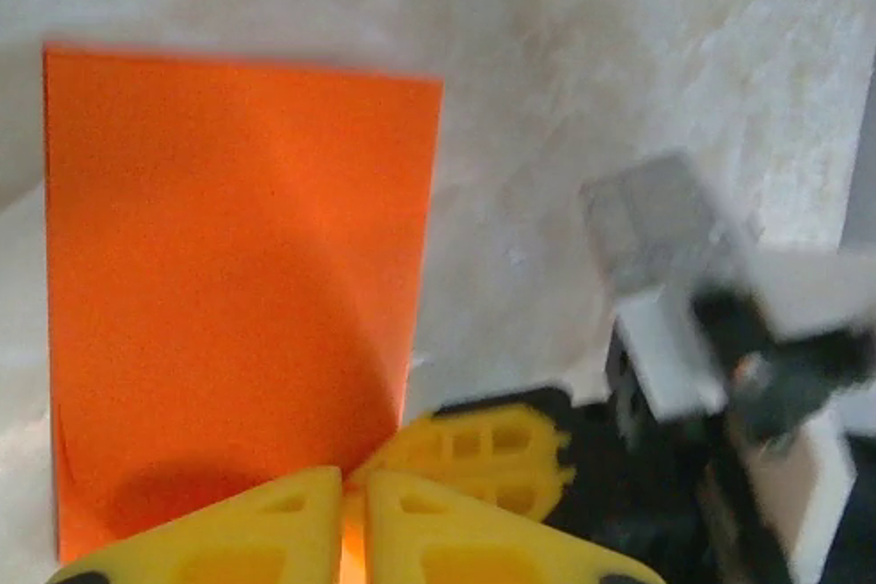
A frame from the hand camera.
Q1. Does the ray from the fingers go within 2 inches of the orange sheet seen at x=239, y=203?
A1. yes

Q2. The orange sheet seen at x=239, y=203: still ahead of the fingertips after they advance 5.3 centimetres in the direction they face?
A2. yes

